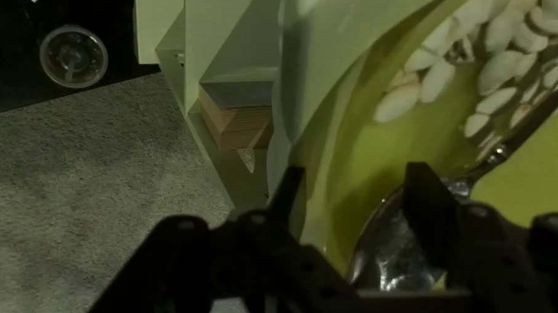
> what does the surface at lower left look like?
It's a grey, speckled surface that looks a bit like carpet.
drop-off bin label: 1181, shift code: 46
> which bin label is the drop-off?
The drop-off bin label is 1181.
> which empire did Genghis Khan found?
He founded the Mongol Empire.
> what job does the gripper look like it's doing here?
It seems to be handling a spoon in a container, maybe to scoop the pale pieces.
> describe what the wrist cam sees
A dark gripper is in front of a yellow-green container holding pale, seed-like pieces and a shiny spoon. To the left there's a pale angular structure with a brown piece in it, over a speckled grey surface. A round, clear-looking item sits on something black in the top left corner.
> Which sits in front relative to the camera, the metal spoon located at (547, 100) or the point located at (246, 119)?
The metal spoon.
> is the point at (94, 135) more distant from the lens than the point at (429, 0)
Yes.
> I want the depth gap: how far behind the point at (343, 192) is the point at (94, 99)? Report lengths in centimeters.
~110.6 centimeters.
